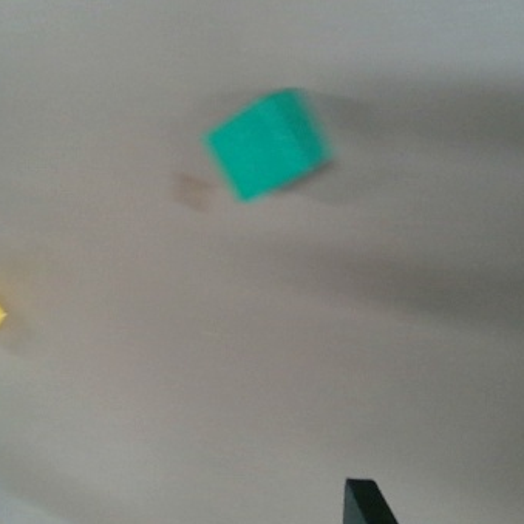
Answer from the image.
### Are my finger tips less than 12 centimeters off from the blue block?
No.

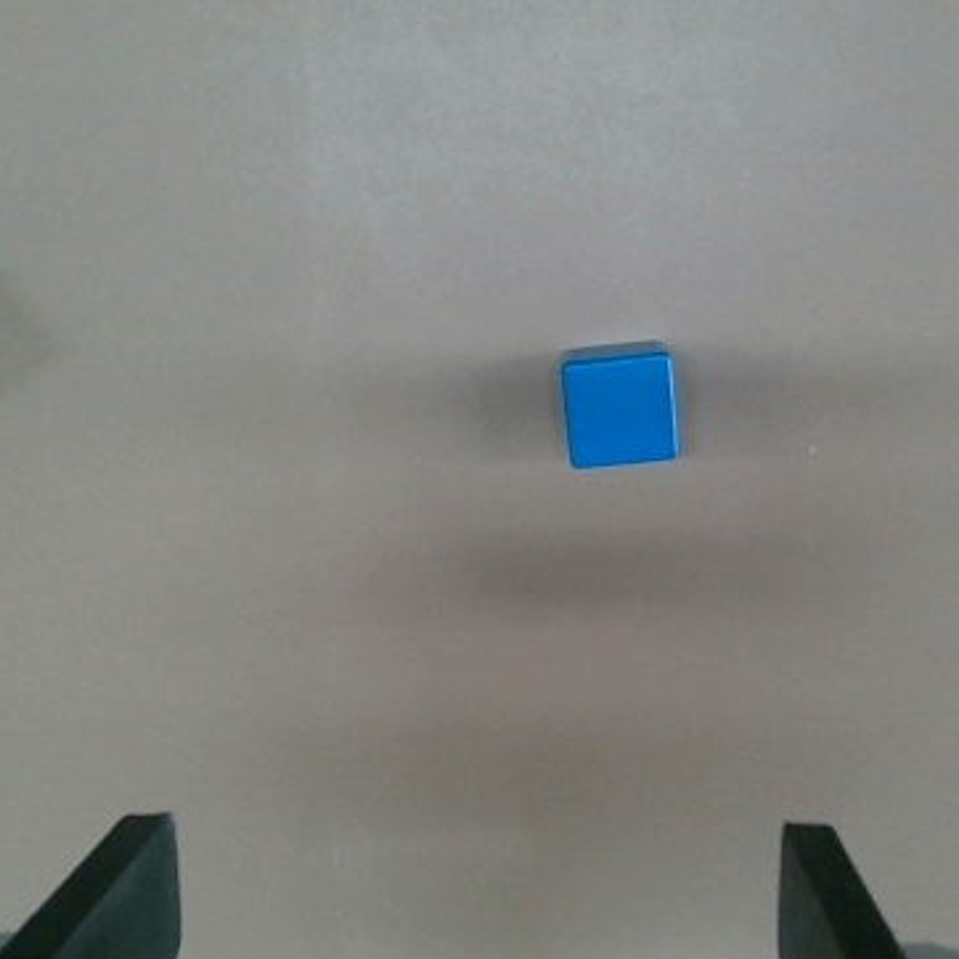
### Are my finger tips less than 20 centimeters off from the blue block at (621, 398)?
No.

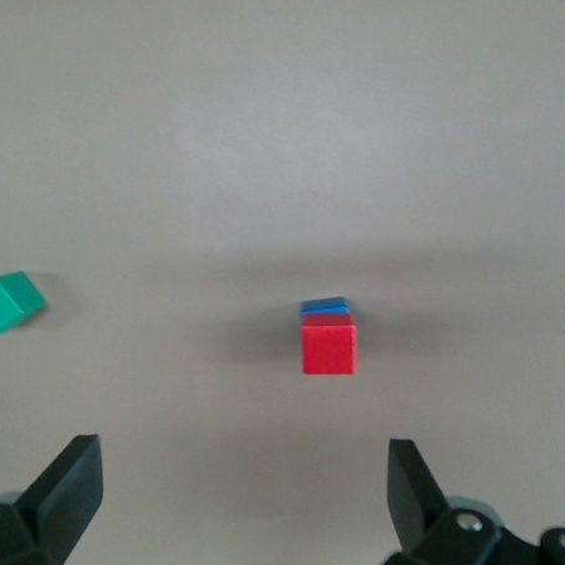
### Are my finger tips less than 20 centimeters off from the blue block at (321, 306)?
No.

